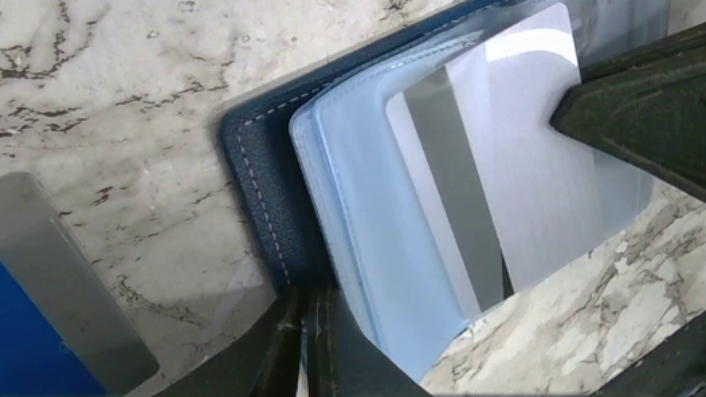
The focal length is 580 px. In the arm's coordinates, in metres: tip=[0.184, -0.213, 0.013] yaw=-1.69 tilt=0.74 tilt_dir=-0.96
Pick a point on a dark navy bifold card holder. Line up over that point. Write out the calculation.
Dark navy bifold card holder: pixel (255, 140)
Spot straight below the gripper: (294, 290)
Error right in the picture ≈ -0.010 m
Error up in the picture ≈ 0.043 m
Picture right, in the arm's axes = (cos(yaw), sin(yaw)) = (cos(-1.69), sin(-1.69)) = (-0.119, -0.993)
Picture up, in the arm's axes = (-sin(yaw), cos(yaw)) = (0.993, -0.119)
Move = error right * picture right + error up * picture up = -0.010 * (-0.119, -0.993) + 0.043 * (0.993, -0.119) = (0.044, 0.005) m
Target = tip + move = (0.184, -0.213) + (0.044, 0.005) = (0.228, -0.208) m
Length of the move = sqrt(0.044^2 + 0.005^2) = 0.044 m
Already lined up (within 0.02 m)? 0.044 >= 0.02, so no
